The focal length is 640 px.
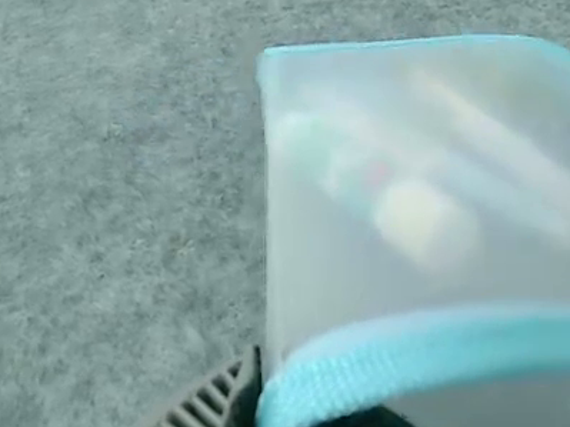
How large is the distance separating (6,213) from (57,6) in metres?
0.145

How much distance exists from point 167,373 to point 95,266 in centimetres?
5.8

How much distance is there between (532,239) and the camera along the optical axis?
0.666 ft

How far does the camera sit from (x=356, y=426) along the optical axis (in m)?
0.106

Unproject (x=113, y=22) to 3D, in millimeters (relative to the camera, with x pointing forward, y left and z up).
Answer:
(349, 88, 98)

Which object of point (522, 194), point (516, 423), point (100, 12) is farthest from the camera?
point (100, 12)

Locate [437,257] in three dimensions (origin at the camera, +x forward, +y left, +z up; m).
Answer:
(0.204, -0.049, -0.014)

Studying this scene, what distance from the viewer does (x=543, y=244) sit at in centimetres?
20.1

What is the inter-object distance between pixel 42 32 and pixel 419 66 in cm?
20.4

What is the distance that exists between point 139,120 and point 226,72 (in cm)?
4.6

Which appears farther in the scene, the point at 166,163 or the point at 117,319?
the point at 166,163

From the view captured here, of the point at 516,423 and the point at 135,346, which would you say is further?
the point at 135,346

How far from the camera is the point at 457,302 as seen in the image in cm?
19.2

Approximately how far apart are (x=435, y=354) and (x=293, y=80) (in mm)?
180

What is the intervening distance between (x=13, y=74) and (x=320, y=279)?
21.3 centimetres

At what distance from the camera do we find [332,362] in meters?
0.113

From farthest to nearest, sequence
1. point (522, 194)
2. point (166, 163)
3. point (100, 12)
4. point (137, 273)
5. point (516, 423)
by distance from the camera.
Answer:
1. point (100, 12)
2. point (166, 163)
3. point (137, 273)
4. point (522, 194)
5. point (516, 423)

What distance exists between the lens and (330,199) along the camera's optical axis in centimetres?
22.6

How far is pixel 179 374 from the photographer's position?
212 mm

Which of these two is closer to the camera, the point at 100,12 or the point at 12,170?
the point at 12,170

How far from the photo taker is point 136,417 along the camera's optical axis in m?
0.205

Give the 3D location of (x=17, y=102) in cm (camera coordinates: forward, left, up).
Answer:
(32.0, 12.5, 5.2)

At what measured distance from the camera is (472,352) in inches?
4.35
